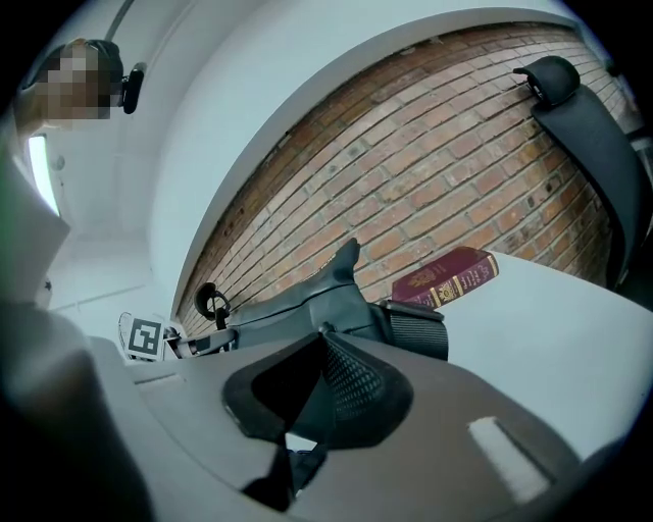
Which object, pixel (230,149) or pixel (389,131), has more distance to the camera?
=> Pixel (230,149)
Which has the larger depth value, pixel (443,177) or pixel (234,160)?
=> Pixel (234,160)
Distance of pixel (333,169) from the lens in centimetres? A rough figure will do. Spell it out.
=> Forty-six centimetres
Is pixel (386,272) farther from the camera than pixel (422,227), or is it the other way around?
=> Pixel (386,272)
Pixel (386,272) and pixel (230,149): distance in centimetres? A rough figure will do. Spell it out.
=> Seventy centimetres
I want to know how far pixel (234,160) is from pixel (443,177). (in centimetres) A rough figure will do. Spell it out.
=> Sixty-seven centimetres
